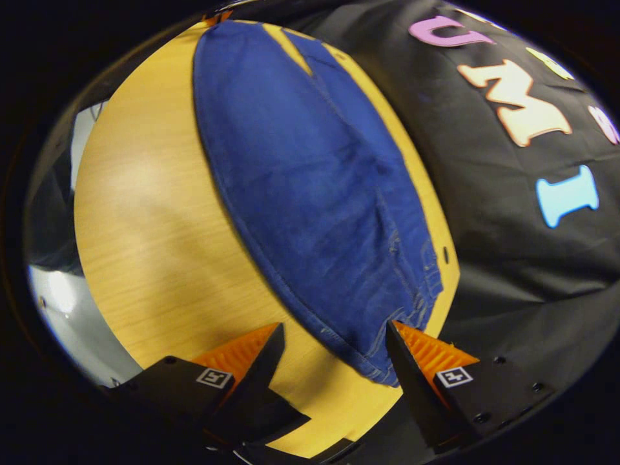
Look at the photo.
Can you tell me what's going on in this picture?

A gripper with orange and black fingers is held over a pair of blue denim pants lying on a light wooden table, next to a black cloth with colorful letters on it.

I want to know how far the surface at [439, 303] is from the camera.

Approximately 37 cm

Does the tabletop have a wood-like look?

Yes, the tabletop has a light wood-grain look.

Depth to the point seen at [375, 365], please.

Approximately 18 cm

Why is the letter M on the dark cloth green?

It's not green; it's peach-orange.

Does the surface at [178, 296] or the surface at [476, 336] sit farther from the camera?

The surface at [476, 336]

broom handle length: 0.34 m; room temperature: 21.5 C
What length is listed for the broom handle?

The broom handle's listed length is 0.34 m.

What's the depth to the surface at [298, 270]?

Approximately 18 cm

